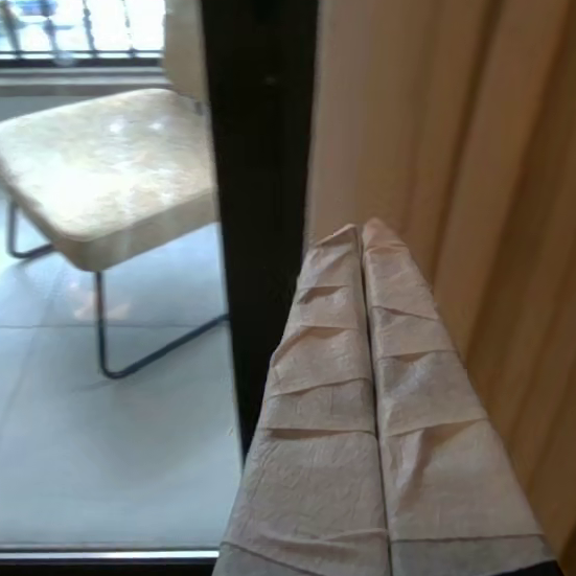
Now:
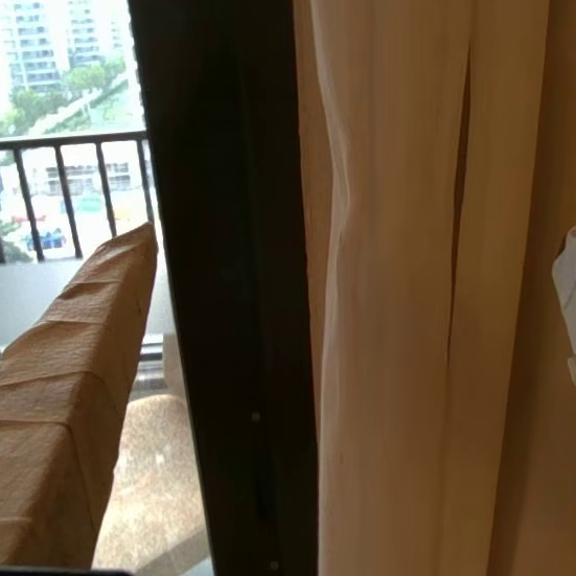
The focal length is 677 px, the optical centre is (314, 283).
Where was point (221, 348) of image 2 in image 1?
out of view
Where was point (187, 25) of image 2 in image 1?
out of view
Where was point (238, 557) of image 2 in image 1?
[234, 84]
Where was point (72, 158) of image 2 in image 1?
out of view
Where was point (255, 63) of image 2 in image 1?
out of view
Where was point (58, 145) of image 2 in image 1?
out of view
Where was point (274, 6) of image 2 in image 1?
out of view
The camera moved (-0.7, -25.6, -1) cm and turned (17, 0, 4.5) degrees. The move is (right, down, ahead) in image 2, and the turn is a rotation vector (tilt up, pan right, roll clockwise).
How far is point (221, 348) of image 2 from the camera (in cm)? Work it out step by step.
Match in image 1: out of view, so can't triangulate
Depth by eye: about 56.1 cm
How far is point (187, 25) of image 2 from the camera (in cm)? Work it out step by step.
Match in image 1: out of view, so can't triangulate
Depth by eye: about 45.3 cm
